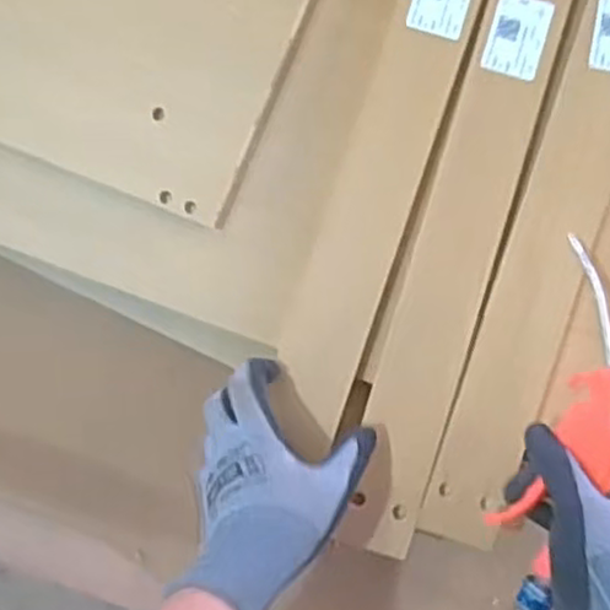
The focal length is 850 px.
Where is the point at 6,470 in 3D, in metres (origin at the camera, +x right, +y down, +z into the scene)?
(-0.251, 0.139, 0.745)

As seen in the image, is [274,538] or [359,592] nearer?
[274,538]

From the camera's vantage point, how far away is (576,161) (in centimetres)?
61.4

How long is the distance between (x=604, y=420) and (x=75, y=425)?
43.0 centimetres

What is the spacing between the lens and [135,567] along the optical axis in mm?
732

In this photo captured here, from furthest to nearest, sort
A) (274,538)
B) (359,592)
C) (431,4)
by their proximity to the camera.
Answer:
(359,592) → (431,4) → (274,538)

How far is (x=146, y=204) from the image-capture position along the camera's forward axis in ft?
2.102

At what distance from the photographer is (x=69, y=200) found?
0.650m

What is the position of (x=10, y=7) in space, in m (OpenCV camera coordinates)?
(-0.217, -0.220, 0.633)

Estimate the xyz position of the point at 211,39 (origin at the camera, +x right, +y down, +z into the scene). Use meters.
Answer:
(-0.070, -0.198, 0.631)

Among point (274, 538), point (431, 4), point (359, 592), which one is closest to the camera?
point (274, 538)

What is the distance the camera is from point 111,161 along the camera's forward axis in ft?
2.095

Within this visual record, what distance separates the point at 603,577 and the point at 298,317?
272 mm

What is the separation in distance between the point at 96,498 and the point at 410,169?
38.1cm

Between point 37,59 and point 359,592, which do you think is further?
point 359,592

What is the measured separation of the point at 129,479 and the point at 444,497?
26.9 centimetres

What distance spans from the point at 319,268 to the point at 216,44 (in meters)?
0.184

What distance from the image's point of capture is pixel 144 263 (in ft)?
2.115

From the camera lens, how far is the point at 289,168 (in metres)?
0.640

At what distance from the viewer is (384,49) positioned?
24.59 inches

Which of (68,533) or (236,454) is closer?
(236,454)

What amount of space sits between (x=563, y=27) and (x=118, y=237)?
36.5cm

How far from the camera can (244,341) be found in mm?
646
